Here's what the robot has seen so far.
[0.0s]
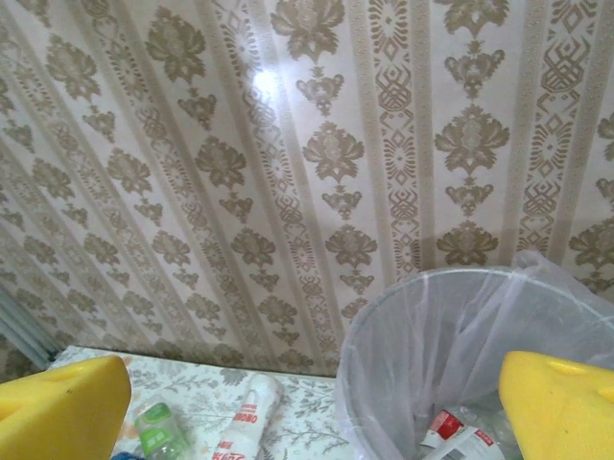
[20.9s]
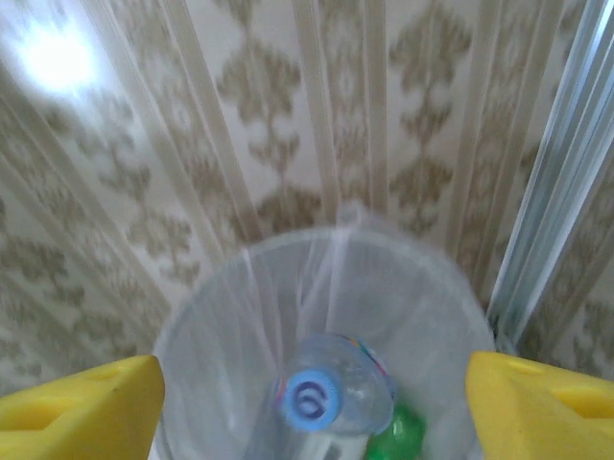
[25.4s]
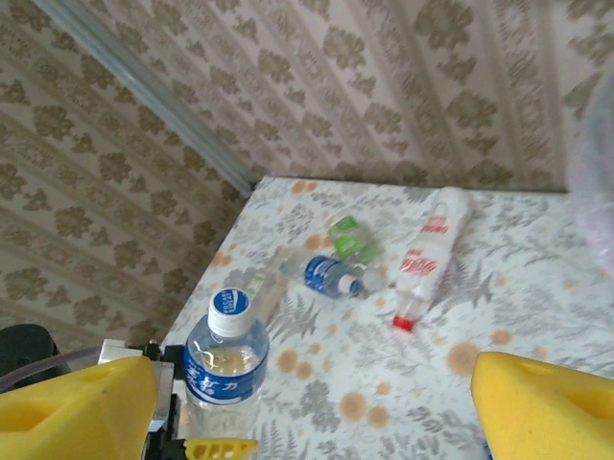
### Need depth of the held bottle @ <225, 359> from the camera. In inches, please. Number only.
10.6

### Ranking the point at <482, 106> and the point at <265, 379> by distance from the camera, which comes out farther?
point at <265, 379>

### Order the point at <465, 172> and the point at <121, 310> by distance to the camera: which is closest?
point at <465, 172>

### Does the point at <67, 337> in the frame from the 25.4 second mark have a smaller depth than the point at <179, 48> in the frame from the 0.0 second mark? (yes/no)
No

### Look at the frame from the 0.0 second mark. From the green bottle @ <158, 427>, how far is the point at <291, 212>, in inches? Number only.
16.7

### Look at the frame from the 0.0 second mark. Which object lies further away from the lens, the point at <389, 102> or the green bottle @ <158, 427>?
green bottle @ <158, 427>

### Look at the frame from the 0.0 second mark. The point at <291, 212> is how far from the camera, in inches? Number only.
18.9

